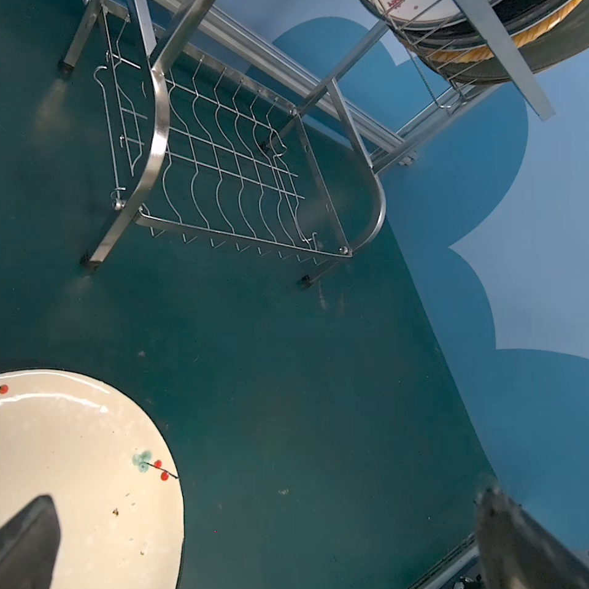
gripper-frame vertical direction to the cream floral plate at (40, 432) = Down
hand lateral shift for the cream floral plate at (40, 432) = Left: 5.9in
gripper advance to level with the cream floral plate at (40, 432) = 5.5in
